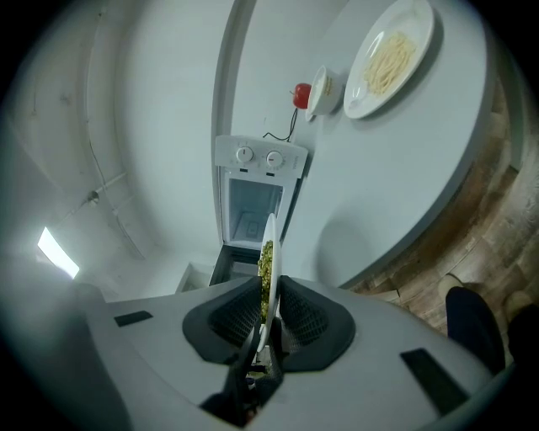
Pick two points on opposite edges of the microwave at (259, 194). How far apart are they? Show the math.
Physical span ~ 24.2 cm
Endpoints: (218, 188), (292, 199)
Span in the image = sqrt((292 - 218)**2 + (199 - 188)**2) = 75 px
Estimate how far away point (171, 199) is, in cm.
154.5
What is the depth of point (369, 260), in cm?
10.2
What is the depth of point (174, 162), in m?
1.231
